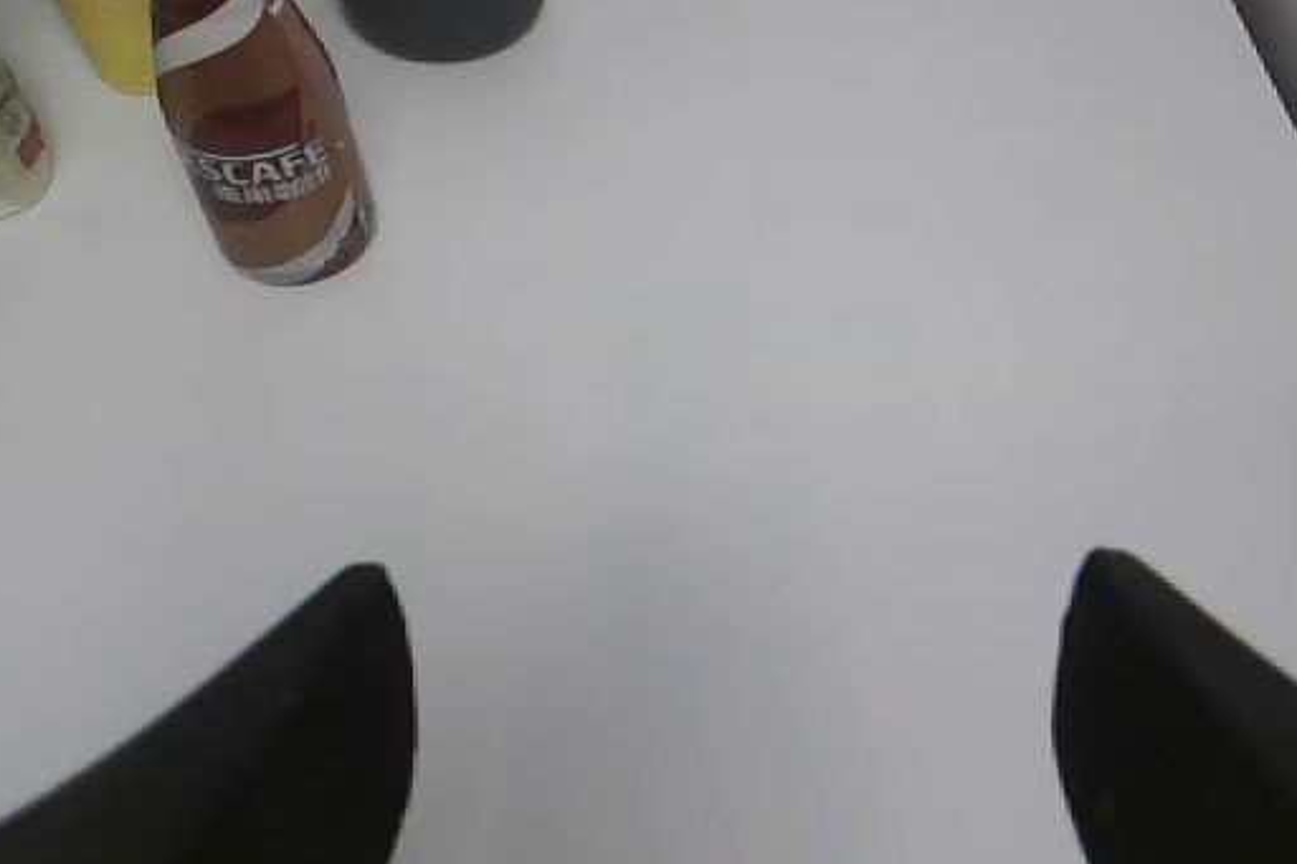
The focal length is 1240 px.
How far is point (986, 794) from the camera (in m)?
0.342
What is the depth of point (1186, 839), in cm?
9.4
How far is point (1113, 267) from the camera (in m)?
0.460
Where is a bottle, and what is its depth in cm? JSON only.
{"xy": [252, 100], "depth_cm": 38.0}
